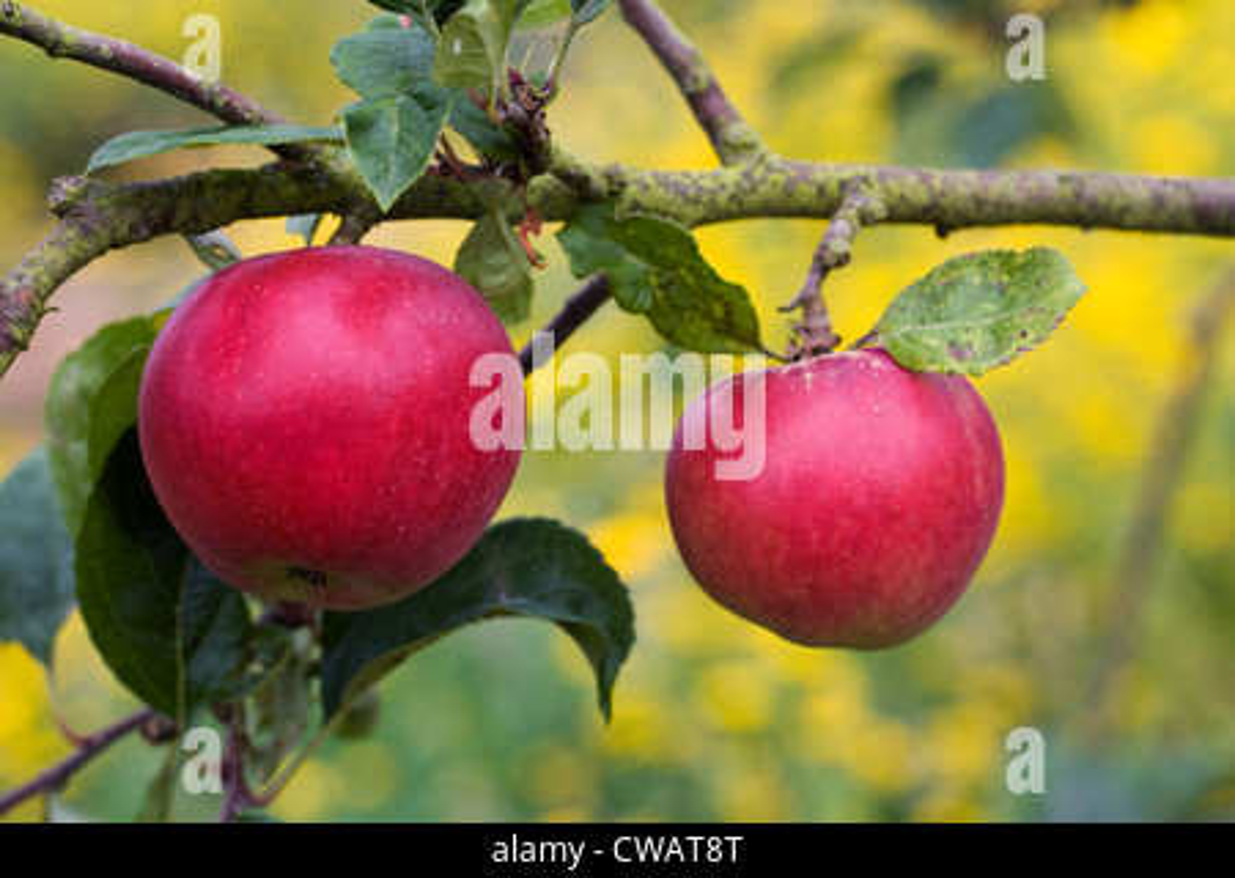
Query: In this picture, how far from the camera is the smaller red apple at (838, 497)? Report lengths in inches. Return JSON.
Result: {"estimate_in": 16.3}
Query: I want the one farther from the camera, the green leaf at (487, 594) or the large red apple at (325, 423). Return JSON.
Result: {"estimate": "green leaf"}
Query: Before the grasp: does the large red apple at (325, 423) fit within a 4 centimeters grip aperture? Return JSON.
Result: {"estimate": false}
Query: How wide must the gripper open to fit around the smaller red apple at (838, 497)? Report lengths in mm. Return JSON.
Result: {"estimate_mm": 69}
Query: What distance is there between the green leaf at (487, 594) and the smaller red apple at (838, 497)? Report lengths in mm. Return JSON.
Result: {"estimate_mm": 91}
